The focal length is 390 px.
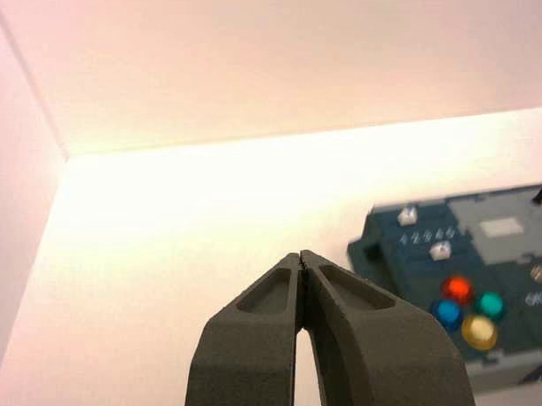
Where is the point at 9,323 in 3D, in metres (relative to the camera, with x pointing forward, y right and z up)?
(0.491, -0.334, -0.154)

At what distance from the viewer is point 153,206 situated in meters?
0.628

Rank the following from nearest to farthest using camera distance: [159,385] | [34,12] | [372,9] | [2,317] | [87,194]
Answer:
1. [159,385]
2. [2,317]
3. [34,12]
4. [372,9]
5. [87,194]

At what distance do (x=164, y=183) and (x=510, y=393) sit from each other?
56.6 centimetres

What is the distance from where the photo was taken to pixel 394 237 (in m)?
0.461

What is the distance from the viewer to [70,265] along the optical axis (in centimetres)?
55.6

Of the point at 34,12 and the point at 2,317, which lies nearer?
the point at 2,317

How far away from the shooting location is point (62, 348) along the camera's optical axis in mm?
472

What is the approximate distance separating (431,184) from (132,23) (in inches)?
21.14

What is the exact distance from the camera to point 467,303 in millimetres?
400

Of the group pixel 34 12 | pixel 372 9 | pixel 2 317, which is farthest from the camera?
pixel 372 9

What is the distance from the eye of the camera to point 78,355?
1.527 feet

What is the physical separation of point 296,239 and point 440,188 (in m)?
0.263

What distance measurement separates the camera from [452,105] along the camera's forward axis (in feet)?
2.461

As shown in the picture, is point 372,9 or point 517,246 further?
point 372,9

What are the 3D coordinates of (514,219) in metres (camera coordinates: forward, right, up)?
(0.475, 0.306, -0.021)

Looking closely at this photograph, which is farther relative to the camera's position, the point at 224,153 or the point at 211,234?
the point at 224,153

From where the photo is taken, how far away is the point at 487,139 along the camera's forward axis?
2.339 feet

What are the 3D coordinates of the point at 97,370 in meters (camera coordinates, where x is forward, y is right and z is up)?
(0.451, -0.204, -0.198)

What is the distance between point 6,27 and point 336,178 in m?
0.547

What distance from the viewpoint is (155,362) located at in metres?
0.456

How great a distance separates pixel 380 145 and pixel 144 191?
0.434 metres

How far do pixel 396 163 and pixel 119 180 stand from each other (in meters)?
0.489
